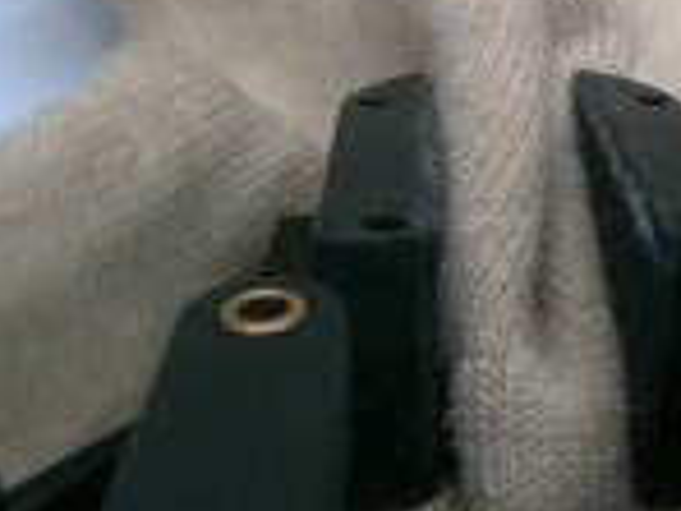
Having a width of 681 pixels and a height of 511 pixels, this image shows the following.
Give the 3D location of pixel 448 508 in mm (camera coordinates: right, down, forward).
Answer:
(10, 22, 88)

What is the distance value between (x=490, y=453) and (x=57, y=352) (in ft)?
0.174

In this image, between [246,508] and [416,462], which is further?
[416,462]

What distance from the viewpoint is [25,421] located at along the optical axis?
0.114 m

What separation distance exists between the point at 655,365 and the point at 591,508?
1.4cm

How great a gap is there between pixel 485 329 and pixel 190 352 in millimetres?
28

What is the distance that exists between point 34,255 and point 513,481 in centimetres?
6.0

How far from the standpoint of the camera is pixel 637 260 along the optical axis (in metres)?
0.086

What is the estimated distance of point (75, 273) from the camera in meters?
0.114

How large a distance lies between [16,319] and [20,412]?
0.010m

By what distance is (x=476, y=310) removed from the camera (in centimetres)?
9.1

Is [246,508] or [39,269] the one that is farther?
[39,269]

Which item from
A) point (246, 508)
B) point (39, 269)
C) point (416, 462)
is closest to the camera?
point (246, 508)

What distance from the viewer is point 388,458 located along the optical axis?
3.36 inches

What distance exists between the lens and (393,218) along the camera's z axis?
0.276 ft

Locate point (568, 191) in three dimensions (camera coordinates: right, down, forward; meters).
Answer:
(0.025, -0.007, 0.105)

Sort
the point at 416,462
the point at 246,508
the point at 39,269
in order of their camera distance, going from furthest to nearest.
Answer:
1. the point at 39,269
2. the point at 416,462
3. the point at 246,508

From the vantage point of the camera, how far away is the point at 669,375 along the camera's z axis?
81 mm

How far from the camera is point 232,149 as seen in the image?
0.117m

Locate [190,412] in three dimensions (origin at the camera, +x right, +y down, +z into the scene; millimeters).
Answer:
(-10, 10, 68)

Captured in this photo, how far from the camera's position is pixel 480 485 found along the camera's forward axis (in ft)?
0.276
